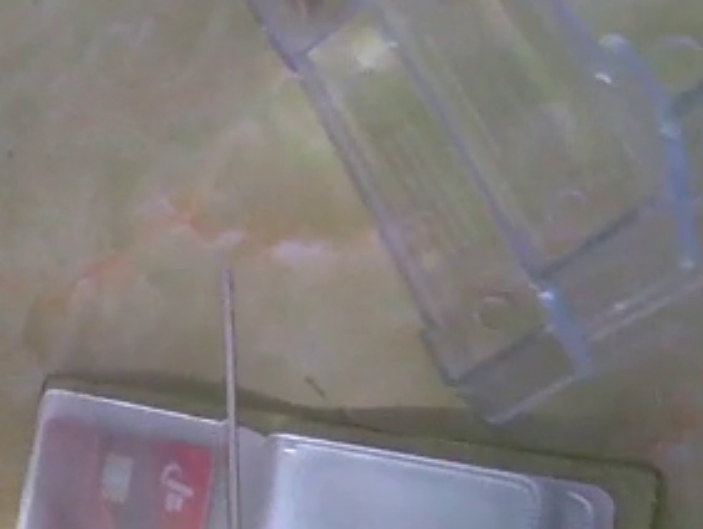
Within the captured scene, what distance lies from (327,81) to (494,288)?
0.217ft

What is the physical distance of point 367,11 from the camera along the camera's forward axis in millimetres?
229

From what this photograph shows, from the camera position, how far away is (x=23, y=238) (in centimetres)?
27.2

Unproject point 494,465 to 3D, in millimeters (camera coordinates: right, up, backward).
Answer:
(28, -39, -191)

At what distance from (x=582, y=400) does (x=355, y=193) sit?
68mm

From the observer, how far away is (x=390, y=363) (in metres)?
0.206

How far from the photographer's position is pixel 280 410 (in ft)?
0.711

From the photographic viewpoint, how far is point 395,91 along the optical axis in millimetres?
221

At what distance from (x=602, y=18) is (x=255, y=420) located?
0.359ft

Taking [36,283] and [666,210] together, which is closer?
[666,210]

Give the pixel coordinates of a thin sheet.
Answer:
(233, 495)

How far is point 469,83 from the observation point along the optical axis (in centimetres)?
21.2

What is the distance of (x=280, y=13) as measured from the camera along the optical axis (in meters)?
0.243

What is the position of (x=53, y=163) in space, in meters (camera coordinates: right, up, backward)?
(-0.085, 0.029, -0.272)

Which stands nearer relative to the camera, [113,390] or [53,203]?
[113,390]

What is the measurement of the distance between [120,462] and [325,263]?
0.219ft

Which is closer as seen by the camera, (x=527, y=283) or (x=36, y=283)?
(x=527, y=283)

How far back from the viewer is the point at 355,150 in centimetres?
22.3
